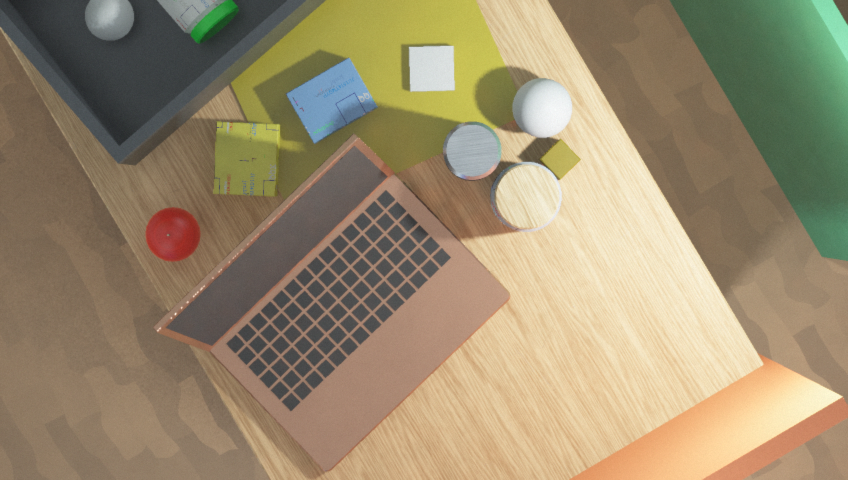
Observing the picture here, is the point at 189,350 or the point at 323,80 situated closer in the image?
the point at 323,80

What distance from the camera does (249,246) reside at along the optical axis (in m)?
2.14

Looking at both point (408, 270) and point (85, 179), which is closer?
point (408, 270)

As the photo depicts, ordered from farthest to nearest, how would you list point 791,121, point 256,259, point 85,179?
point 85,179 → point 791,121 → point 256,259

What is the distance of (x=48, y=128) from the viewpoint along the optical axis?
10.224 ft

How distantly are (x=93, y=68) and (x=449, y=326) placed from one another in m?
0.52

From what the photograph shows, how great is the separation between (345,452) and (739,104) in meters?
1.02

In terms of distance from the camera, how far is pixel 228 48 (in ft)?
7.60

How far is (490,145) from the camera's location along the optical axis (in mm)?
2194

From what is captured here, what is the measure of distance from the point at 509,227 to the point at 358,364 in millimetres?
252

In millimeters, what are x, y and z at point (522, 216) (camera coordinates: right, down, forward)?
(111, -27, 2209)

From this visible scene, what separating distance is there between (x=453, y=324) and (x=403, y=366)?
7.7 cm

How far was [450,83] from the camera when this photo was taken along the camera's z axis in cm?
230.6

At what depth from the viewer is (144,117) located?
2319mm

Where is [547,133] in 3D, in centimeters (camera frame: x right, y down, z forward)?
(14.3, -12.3, 226.4)

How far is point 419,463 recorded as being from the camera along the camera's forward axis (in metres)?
2.33

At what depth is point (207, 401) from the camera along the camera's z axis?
3121 millimetres
